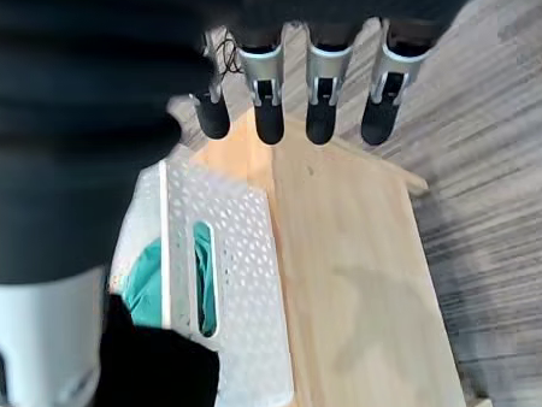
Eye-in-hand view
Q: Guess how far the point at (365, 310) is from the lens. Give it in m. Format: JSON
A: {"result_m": 0.473}
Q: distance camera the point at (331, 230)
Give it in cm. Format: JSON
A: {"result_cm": 48.3}
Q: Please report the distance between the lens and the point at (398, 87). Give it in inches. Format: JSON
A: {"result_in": 5.4}
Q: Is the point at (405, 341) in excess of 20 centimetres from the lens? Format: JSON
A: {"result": true}
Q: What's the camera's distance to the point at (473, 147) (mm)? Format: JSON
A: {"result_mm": 743}
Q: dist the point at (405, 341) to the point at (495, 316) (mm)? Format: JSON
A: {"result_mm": 256}
